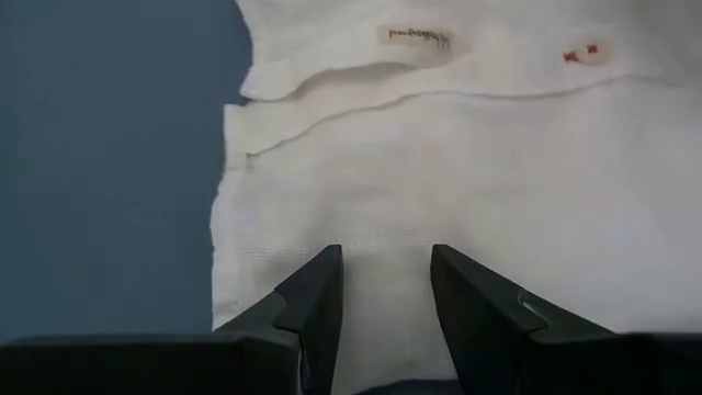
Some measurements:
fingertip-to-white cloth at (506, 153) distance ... 7 cm
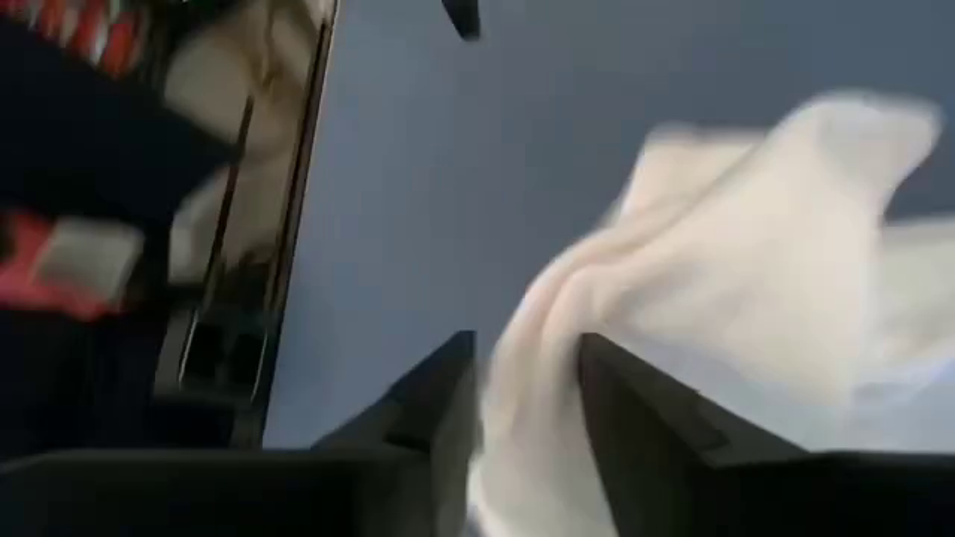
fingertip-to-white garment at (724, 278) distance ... 6 cm
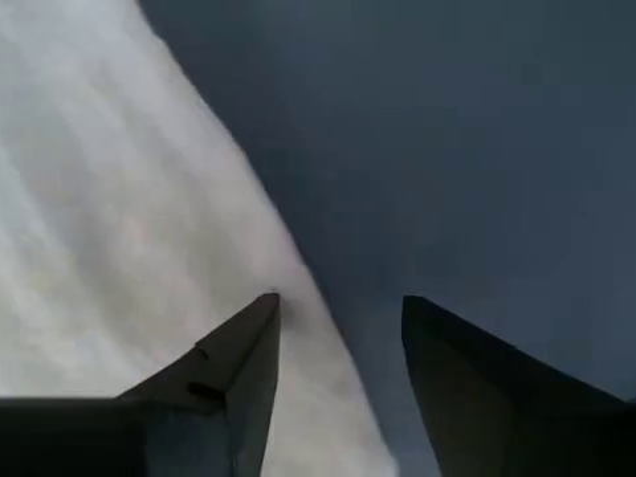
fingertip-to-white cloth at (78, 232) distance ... 7 cm
